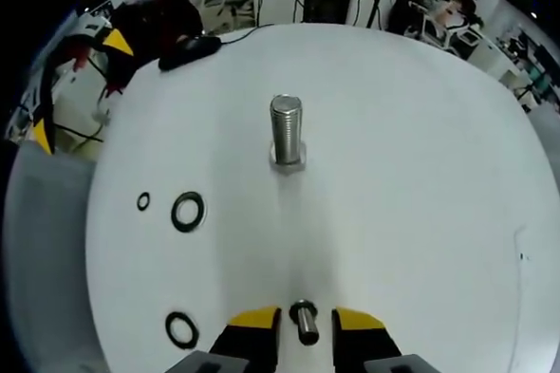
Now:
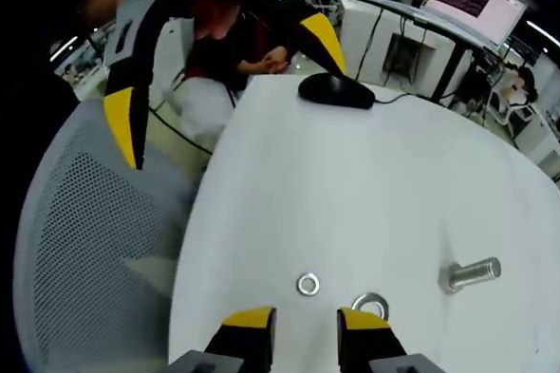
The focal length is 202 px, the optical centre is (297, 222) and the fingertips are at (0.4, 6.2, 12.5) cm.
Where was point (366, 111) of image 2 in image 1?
[212, 56]
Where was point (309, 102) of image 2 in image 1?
[167, 70]
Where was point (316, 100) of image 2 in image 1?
[171, 66]
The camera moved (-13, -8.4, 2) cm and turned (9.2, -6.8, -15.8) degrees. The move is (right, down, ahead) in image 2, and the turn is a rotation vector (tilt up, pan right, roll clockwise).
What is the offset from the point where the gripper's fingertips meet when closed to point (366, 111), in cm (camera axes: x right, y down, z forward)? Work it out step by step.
Same point in image 1: (212, 56)
Lens distortion: too large to triangulate
Estimated depth ≈ 24.0 cm
Right of the camera ≈ 9.7 cm
Down from the camera ≈ -15.5 cm
Offset = (right, down, depth) - fingertips = (9.7, -15.5, 24.0) - (0.4, 6.2, 12.5) = (9.3, -21.7, 11.5) cm
Between the fingers? no
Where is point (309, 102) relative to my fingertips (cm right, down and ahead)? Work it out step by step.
Same point in image 1: (167, 70)
Lens distortion: too large to triangulate
Estimated depth ≈ 24.5 cm
Right of the camera ≈ 1.7 cm
Down from the camera ≈ -16.8 cm
Offset = (right, down, depth) - fingertips = (1.7, -16.8, 24.5) - (0.4, 6.2, 12.5) = (1.3, -23.0, 12.0) cm
Between the fingers? no
